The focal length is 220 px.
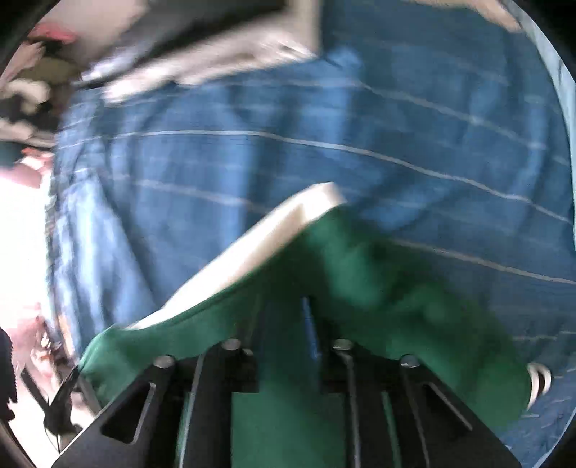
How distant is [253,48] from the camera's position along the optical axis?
0.152 m

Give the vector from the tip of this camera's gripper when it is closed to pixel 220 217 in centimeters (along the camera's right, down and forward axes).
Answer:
(-5.8, -5.6, 5.7)

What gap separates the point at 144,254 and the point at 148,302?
0.053m

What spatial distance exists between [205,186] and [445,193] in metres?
0.196

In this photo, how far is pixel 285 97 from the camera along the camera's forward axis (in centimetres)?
16.9

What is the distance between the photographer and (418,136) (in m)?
0.136

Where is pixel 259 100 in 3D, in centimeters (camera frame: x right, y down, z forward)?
(-2.6, -12.7, 17.7)

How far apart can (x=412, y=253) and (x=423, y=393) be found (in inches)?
4.52

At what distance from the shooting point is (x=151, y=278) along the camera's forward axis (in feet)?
0.696

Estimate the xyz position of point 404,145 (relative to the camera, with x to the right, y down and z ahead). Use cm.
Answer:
(8.4, -6.9, 14.0)

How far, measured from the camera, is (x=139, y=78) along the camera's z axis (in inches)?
7.24

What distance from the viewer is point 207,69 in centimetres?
18.6

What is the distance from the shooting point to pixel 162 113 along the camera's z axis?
0.219 m

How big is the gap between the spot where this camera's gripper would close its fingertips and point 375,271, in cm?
6.1

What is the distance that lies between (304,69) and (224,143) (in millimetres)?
100

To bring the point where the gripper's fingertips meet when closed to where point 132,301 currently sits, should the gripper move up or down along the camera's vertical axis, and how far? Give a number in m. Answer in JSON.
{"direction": "down", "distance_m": 0.037}

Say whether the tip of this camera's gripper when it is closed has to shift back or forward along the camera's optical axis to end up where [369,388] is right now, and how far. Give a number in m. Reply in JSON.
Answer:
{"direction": "back", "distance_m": 0.077}

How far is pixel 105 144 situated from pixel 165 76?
0.170 metres

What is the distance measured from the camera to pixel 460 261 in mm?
133

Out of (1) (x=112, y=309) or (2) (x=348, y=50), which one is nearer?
(2) (x=348, y=50)

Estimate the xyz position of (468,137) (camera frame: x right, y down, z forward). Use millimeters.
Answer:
(142, -82, 122)

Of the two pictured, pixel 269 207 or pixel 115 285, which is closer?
pixel 269 207

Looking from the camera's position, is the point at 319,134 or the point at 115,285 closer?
the point at 319,134

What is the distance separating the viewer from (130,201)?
0.224 metres

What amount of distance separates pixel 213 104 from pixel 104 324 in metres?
0.345
